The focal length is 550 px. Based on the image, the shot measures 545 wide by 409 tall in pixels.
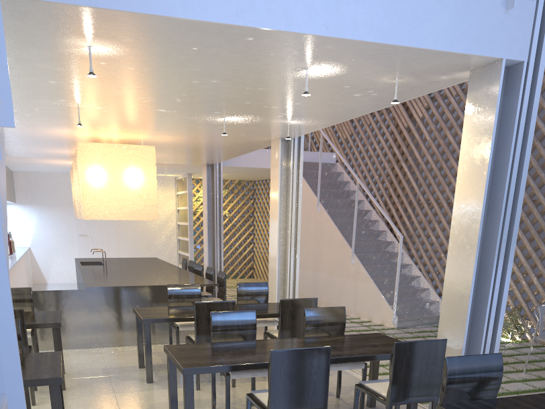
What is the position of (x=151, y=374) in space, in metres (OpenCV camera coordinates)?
(-0.59, 0.78, 2.57)

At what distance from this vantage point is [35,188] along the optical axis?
6.69 meters

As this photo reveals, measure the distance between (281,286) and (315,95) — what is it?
61.8 inches

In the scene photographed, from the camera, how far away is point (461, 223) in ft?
6.57

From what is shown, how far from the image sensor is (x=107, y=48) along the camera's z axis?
1852mm

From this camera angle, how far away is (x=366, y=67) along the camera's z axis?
2045mm

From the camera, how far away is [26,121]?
3.19m

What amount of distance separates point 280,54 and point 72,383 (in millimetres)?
1697

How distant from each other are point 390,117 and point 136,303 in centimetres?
300

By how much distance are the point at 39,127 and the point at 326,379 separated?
2474 mm

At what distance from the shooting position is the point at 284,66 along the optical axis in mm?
2046

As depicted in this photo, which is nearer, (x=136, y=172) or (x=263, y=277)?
(x=136, y=172)

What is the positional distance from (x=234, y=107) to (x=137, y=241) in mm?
4642

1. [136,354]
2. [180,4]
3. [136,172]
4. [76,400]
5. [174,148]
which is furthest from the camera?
[174,148]

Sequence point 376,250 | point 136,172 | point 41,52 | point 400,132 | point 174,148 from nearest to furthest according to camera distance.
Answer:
point 41,52, point 136,172, point 174,148, point 376,250, point 400,132

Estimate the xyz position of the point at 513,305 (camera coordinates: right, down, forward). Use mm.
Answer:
(1677, 675, 3894)

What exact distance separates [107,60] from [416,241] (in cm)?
342

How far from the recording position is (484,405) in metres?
1.36

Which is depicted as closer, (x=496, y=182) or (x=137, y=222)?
(x=496, y=182)

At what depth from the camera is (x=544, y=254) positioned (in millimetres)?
3747

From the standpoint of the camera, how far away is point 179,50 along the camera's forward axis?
1873 millimetres

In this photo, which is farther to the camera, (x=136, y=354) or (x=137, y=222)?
(x=137, y=222)

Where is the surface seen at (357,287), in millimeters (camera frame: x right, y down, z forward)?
(698, 646, 4614)
